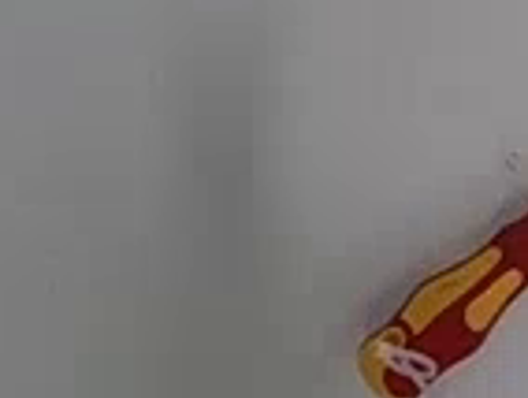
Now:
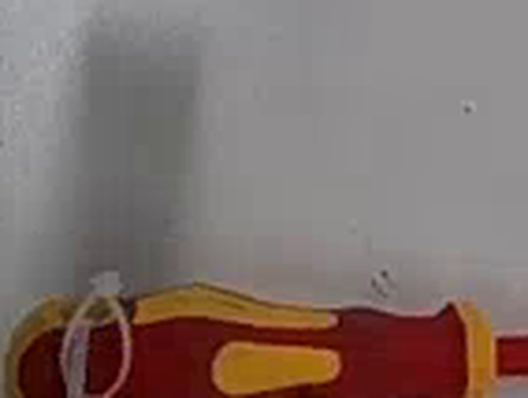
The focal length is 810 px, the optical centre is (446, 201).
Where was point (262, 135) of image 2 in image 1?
[428, 69]
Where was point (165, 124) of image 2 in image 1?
[364, 68]
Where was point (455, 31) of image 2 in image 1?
out of view
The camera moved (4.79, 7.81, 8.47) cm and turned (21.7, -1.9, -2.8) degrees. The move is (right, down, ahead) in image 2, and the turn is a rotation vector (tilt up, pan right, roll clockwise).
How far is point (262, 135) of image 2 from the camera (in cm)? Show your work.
Match in image 1: (428, 69)
Lens distortion: small
With the camera's turn undone = (428, 69) rotated by (-21.7, 1.9, 2.8) degrees = (454, 380)
Shift in y = 380 − 135 = 245 px
Pixels from centre = 380 − 201 = 179 px
Depth = (focal length × move down − pixels from centre × move ahead) / shift = (810 × 7.81 − 179 × 8.47) / 245 = (6326.1 − 1516.13) / 245 = 4809.97 / 245 = 19.6 cm
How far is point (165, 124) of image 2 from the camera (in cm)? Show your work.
Match in image 1: (364, 68)
Lens distortion: small
With the camera's turn undone = (364, 68) rotated by (-21.7, 1.9, 2.8) degrees = (390, 375)
Shift in y = 375 − 124 = 251 px
Pixels from centre = 375 − 201 = 174 px
Depth = (focal length × move down − pixels from centre × move ahead) / shift = (810 × 7.81 − 174 × 8.47) / 251 = (6326.1 − 1473.78) / 251 = 4852.32 / 251 = 19.3 cm
